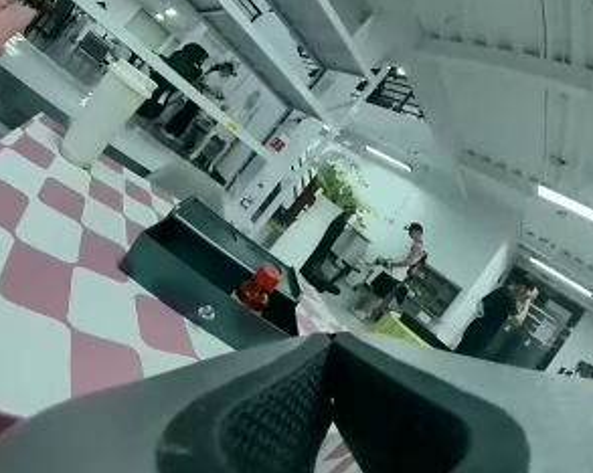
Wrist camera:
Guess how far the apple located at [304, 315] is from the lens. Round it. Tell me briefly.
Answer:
I don't see any apple in this image.
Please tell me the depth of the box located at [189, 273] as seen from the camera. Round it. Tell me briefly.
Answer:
36 cm from the camera.
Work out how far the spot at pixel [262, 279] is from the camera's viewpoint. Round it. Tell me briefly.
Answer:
About 38 cm.
